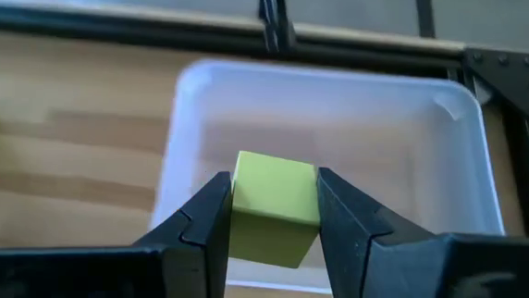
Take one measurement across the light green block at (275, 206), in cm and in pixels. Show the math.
True span ≈ 3.7 cm
Edge pixels: (265, 263), (284, 159)
Span in pixels = √((284 - 265)² + (263 - 159)²) = 106 px
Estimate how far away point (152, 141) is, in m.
0.245
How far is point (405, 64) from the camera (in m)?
0.253
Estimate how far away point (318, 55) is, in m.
0.259
